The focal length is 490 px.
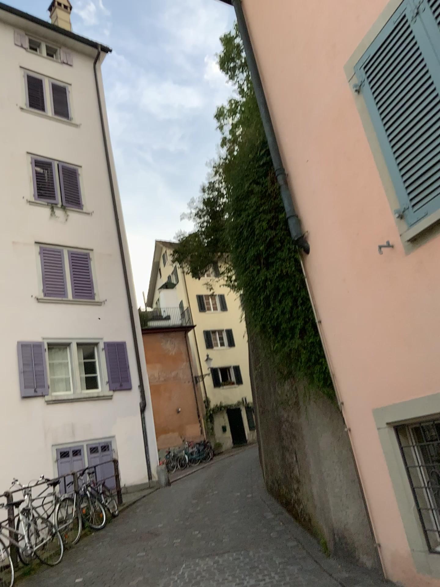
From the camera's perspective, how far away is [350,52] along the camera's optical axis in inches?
156

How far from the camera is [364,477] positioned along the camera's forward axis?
13.8ft

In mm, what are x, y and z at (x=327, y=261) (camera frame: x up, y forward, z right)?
(279, 4496, 977)

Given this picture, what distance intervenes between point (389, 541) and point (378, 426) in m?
0.92

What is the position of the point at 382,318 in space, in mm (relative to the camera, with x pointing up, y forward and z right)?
(-207, 3799, 1250)

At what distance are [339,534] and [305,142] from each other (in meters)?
3.71

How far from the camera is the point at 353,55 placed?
3.92 m

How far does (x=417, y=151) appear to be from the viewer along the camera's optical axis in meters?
3.34

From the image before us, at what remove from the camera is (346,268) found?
4.22 metres

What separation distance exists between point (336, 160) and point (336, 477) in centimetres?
291

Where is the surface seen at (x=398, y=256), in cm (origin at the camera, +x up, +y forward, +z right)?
(26, 358, 129)

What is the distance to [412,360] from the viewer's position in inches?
139

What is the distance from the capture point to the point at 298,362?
4930mm

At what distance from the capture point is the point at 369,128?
3766mm

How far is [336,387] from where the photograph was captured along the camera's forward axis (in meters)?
4.54
